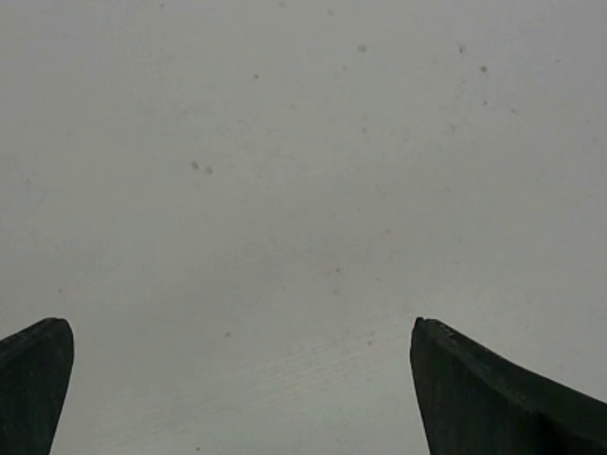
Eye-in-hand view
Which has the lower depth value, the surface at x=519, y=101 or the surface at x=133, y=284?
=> the surface at x=133, y=284
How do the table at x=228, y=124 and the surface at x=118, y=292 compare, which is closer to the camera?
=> the surface at x=118, y=292
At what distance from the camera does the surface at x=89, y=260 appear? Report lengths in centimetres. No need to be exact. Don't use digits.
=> forty-two centimetres
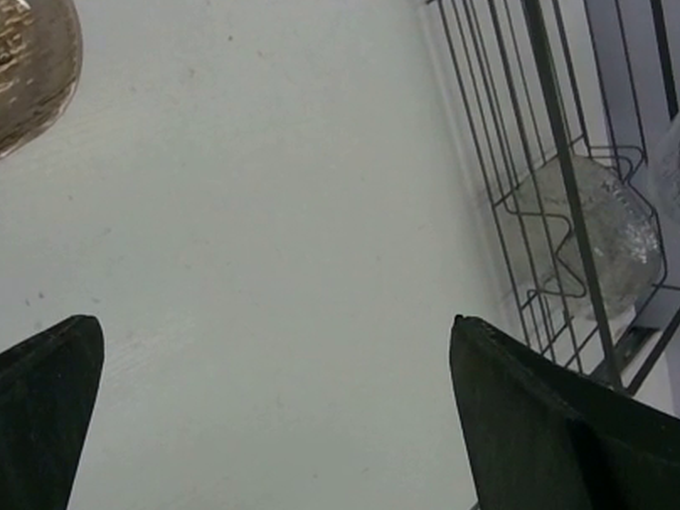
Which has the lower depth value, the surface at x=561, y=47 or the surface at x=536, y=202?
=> the surface at x=536, y=202
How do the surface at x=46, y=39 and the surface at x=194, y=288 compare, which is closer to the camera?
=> the surface at x=46, y=39
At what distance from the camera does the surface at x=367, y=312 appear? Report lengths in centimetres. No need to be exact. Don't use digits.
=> fifty-two centimetres
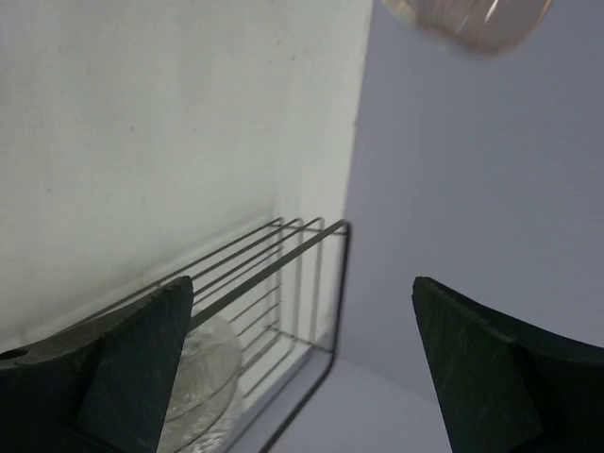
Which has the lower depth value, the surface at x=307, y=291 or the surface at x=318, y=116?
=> the surface at x=318, y=116
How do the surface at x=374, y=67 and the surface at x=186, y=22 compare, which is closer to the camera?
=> the surface at x=186, y=22
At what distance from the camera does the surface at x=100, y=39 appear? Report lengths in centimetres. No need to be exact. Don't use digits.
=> twenty-six centimetres
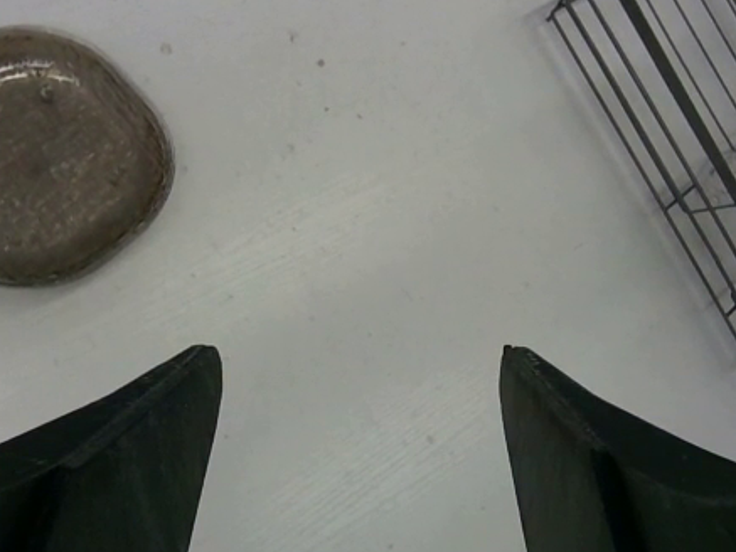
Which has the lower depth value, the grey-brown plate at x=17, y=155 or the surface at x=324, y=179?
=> the grey-brown plate at x=17, y=155
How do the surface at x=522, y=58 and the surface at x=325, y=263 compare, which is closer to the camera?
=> the surface at x=325, y=263
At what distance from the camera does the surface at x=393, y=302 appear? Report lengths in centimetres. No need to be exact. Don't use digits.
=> forty-seven centimetres
